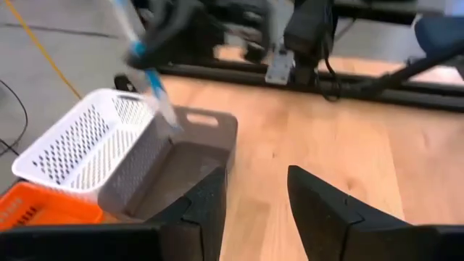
Could you tell me how far to the left or right the white basket located at (69, 162) is from the fingers? 28.9 centimetres left
If we only count the gripper's forward direction, how far is the orange basket located at (34, 206) from the fingertips? about 19.0 centimetres
Looking at the gripper, is the orange basket located at (34, 206) off to its left or its right? left
